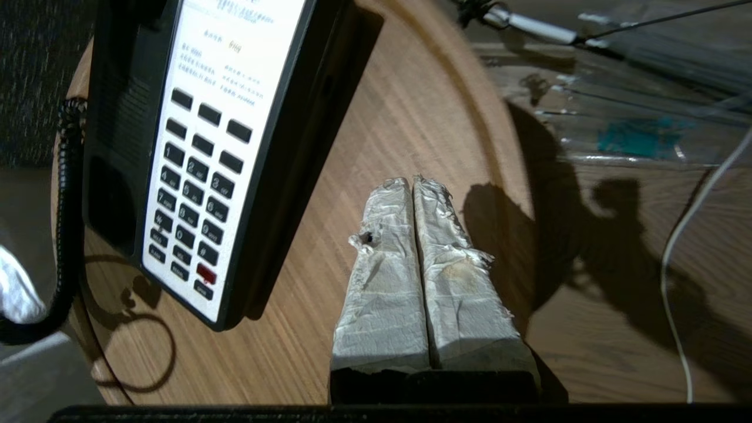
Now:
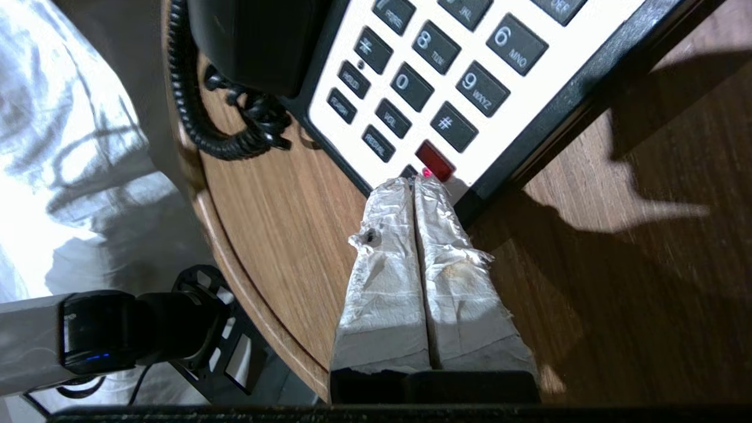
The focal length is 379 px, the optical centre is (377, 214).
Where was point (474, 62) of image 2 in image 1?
[206, 222]
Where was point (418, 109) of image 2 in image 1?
[190, 248]
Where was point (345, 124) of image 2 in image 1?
[159, 262]
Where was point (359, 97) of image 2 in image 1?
[163, 246]
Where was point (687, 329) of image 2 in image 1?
hidden
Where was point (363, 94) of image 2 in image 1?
[164, 244]
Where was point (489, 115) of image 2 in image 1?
[218, 246]
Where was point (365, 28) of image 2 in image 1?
[158, 210]
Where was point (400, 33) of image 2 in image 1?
[174, 211]
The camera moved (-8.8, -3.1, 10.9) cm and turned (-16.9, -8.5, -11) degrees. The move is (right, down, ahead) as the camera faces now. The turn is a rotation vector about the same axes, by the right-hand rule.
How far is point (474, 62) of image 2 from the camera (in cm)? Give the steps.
In image 1: (206, 222)
Lens distortion: small
Without the rotation = (206, 222) rotated by (16.9, 8.5, 11) degrees = (276, 83)
Disparity in x = 276 - 474 = -198 px
Pixels from centre = 276 - 377 = -101 px
Depth = (focal length * move right - pixels from centre * move ahead) / disparity = (379 * (-8.8) - (-101) * 10.9) / (-198) = (-3335.2 - (-1100.9)) / (-198) = -2234.3 / (-198) = 11.3 cm
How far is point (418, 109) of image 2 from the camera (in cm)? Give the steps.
In image 1: (190, 248)
Lens distortion: small
Without the rotation = (190, 248) rotated by (16.9, 8.5, 11) degrees = (259, 106)
Disparity in x = 259 - 418 = -159 px
Pixels from centre = 259 - 377 = -118 px
Depth = (focal length * move right - pixels from centre * move ahead) / disparity = (379 * (-8.8) - (-118) * 10.9) / (-159) = (-3335.2 - (-1286.2)) / (-159) = -2049 / (-159) = 12.9 cm
